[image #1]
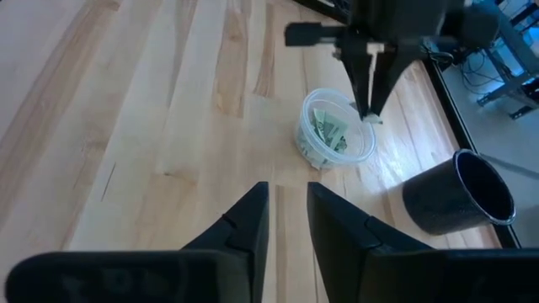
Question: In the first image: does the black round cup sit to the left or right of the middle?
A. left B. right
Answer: B. right

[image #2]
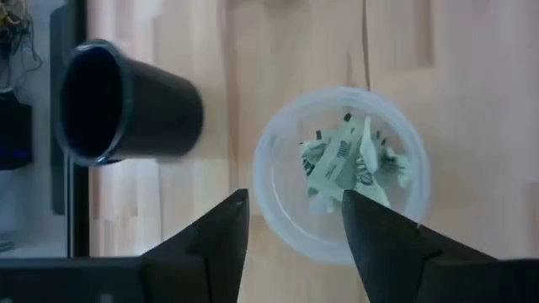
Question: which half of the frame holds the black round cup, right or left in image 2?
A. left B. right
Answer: A. left

